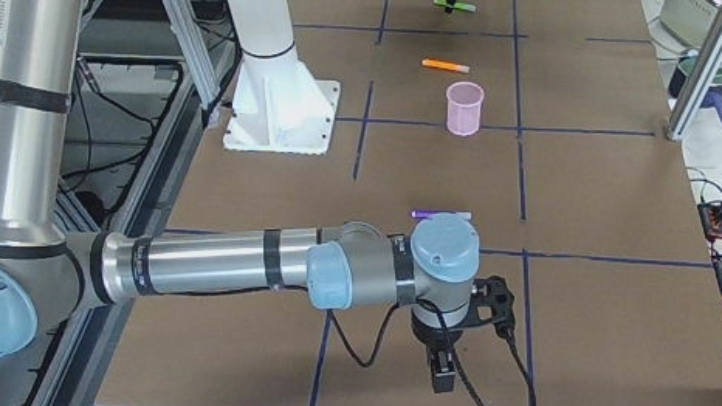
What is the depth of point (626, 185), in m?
1.358
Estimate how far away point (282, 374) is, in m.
1.081
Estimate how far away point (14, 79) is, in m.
0.544
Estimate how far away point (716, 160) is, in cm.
155.3
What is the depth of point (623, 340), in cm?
112.5
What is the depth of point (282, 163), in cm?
139.6
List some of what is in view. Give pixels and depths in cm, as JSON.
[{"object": "orange highlighter pen", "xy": [428, 62], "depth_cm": 161.2}, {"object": "pink mesh pen holder", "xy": [464, 110], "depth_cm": 141.7}]
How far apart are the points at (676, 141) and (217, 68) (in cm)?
114.1
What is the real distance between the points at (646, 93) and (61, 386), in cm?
203.1
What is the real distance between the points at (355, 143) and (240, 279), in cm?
76.9
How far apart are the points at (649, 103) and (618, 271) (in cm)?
57.4
